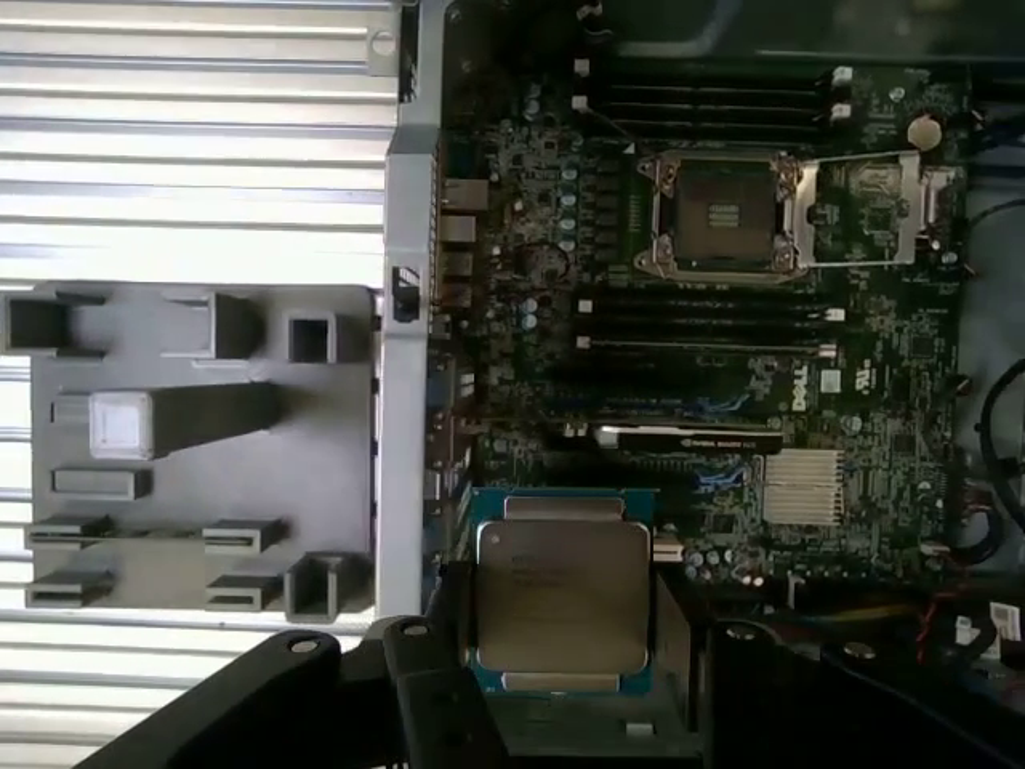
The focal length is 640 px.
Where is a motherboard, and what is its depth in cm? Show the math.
Position in the image: (707, 271)
Edge pixels: (699, 578), (707, 64)
Size in pixels = sqrt((707 - 699)**2 + (578 - 64)**2) = 514 px
Actual size ~ 30.5 cm
Depth = focal length * actual size / size in pixels = 640 * 30.5 / 514 = 38.0 cm
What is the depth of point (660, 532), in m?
0.379
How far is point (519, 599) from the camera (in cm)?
15.7
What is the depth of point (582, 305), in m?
0.356
